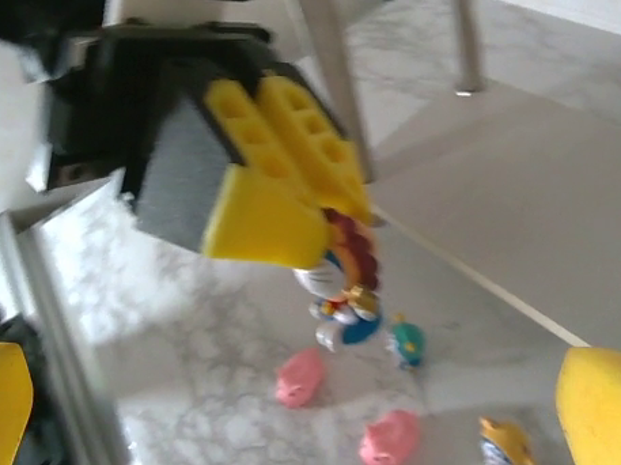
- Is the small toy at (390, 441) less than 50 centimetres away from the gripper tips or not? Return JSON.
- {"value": true}
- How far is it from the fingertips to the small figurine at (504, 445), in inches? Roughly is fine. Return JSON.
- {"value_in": 13}
